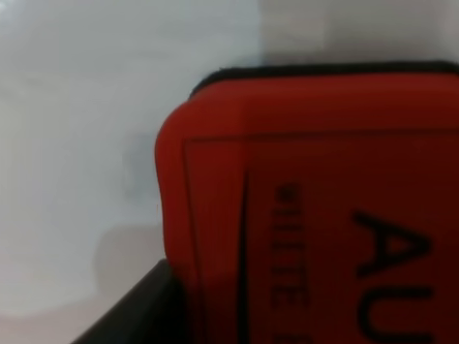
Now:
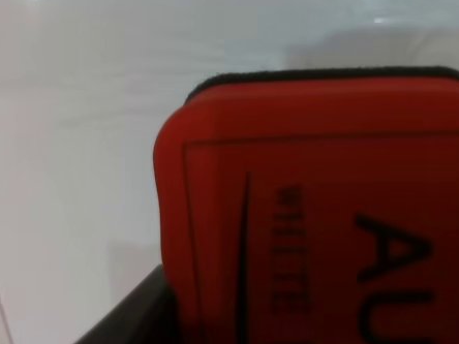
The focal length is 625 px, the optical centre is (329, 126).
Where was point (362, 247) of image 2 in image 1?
moved
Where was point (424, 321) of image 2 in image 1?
moved
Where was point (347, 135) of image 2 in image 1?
moved
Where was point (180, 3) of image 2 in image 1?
out of view
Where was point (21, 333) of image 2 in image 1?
out of view
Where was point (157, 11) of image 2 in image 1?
out of view
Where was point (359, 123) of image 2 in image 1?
moved
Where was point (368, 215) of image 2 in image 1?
moved
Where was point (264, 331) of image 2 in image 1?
moved
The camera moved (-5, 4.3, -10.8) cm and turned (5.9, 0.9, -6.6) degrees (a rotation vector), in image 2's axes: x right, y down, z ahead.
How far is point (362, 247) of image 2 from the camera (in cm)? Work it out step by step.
In image 1: it moved, so can't triangulate
Estimated depth ≈ 10.1 cm
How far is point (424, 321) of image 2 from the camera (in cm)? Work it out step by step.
In image 1: it moved, so can't triangulate
Estimated depth ≈ 10.3 cm
